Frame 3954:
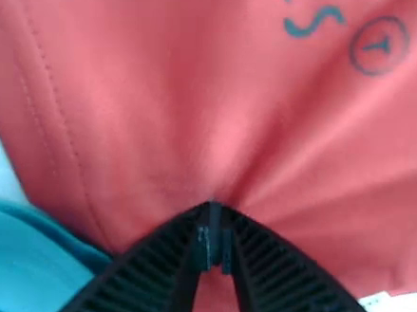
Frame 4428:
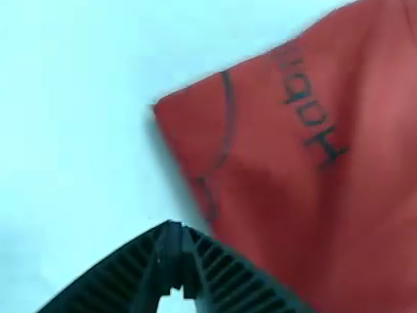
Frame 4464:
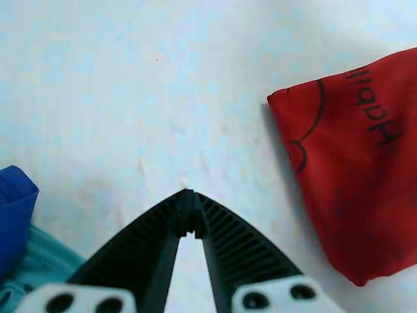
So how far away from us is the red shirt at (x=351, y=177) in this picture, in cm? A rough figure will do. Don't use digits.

Twenty centimetres.

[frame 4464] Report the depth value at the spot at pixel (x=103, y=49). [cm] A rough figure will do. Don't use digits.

Twenty-six centimetres.

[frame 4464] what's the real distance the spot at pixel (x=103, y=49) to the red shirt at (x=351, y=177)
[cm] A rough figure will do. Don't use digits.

Twenty-three centimetres.

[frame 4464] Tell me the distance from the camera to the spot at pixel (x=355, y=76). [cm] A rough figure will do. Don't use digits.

Twenty-two centimetres.

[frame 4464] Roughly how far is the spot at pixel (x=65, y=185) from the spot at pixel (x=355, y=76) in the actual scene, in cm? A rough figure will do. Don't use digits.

Twenty-three centimetres.

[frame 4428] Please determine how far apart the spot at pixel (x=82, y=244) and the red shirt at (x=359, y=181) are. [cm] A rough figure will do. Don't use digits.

Thirteen centimetres.

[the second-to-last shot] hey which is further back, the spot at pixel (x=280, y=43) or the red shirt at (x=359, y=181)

The spot at pixel (x=280, y=43).

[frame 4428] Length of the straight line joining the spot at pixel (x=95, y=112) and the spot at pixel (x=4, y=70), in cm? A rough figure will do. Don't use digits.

Five centimetres.

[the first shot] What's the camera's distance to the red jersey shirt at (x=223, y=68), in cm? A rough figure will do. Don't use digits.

Eleven centimetres.

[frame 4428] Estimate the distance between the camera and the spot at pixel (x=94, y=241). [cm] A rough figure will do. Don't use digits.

Twenty-two centimetres.

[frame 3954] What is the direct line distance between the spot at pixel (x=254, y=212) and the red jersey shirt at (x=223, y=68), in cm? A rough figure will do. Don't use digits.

Four centimetres.

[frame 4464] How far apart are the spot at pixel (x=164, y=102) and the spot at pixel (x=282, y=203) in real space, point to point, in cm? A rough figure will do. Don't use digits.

Twelve centimetres.

